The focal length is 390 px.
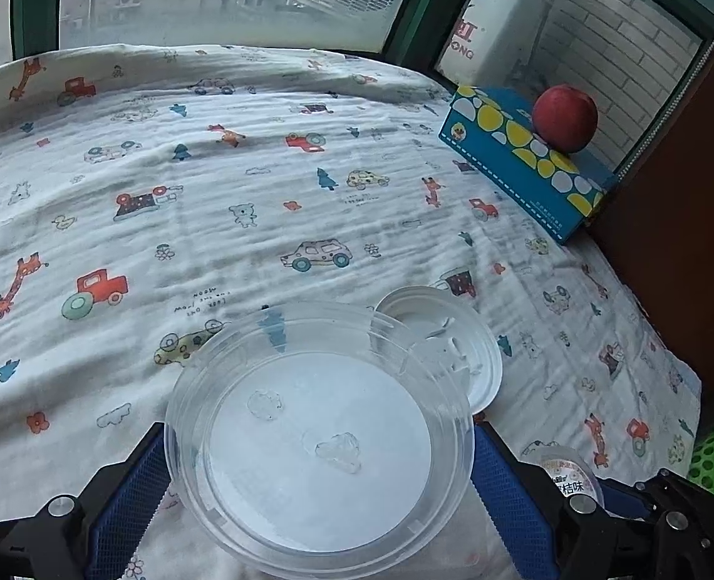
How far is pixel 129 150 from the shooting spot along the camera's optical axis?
0.285 meters

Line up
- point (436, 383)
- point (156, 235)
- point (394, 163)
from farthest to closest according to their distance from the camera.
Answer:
point (394, 163), point (156, 235), point (436, 383)

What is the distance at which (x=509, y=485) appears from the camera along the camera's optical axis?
0.082m

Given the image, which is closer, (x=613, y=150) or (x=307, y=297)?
(x=307, y=297)

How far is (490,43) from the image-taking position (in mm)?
752

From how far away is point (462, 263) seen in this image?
1.078 feet

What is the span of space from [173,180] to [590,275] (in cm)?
46.4

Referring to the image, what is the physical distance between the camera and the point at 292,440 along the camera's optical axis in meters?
0.107

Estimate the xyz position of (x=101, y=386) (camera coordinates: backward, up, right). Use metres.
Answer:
(-0.166, -0.049, -0.134)

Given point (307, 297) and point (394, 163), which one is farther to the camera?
point (394, 163)

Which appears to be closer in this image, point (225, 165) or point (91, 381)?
point (91, 381)

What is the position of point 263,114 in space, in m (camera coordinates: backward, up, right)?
(-0.391, 0.197, -0.100)

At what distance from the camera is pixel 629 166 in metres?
0.443

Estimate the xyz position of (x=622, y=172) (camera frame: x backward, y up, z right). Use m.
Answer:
(-0.458, 0.182, 0.400)

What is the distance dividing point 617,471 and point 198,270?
36.3 centimetres

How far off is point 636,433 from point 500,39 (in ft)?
2.825

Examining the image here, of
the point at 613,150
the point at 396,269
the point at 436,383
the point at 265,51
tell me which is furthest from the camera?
the point at 613,150

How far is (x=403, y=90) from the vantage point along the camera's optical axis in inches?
21.25

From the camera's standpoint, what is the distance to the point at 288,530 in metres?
0.093

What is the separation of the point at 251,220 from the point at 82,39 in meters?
0.343

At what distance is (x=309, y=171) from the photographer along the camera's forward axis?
342 millimetres

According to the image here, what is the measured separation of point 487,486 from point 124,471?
9.7 cm

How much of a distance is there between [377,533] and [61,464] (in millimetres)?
157
